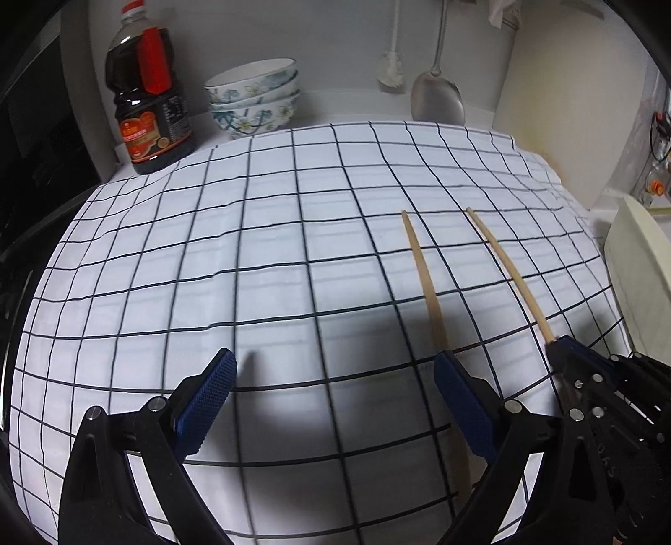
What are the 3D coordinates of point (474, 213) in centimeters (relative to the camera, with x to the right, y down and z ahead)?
(12.5, -6.1, 20.3)

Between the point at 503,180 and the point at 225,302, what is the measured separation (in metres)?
0.318

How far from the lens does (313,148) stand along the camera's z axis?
24.2 centimetres

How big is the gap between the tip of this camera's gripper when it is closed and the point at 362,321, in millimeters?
22

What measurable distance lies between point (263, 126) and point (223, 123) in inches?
1.95

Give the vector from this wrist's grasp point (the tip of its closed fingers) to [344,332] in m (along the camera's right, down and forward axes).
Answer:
(0.005, -0.007, 0.007)

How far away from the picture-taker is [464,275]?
0.162 m

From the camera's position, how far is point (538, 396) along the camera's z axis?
10.8 centimetres

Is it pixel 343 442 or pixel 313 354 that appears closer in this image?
pixel 343 442

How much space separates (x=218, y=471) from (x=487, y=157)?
1.323ft

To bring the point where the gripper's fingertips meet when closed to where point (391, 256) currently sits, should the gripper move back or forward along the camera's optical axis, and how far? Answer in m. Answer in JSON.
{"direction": "forward", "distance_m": 0.038}

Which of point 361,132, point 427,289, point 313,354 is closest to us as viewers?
point 313,354

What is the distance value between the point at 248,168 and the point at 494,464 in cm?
27.3

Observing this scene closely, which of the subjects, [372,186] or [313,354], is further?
[372,186]

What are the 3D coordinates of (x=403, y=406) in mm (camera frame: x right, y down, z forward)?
(33, 62, 113)

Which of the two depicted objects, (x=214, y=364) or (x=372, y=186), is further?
(x=372, y=186)

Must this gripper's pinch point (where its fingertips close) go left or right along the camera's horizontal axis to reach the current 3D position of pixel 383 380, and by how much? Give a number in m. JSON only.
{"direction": "right", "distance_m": 0.024}

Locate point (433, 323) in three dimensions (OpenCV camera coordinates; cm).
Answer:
(5.6, 2.5, 13.9)

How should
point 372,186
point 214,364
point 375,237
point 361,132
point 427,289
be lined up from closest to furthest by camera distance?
1. point 214,364
2. point 427,289
3. point 375,237
4. point 372,186
5. point 361,132

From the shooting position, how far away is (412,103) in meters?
0.287

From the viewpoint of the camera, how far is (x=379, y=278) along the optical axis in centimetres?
15.8

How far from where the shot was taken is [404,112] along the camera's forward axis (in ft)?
1.162

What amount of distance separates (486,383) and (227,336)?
0.420 feet

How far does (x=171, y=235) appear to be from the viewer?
180 mm

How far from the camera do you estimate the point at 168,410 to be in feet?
0.204

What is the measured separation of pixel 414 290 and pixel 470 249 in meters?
0.066

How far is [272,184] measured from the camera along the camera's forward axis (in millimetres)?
216
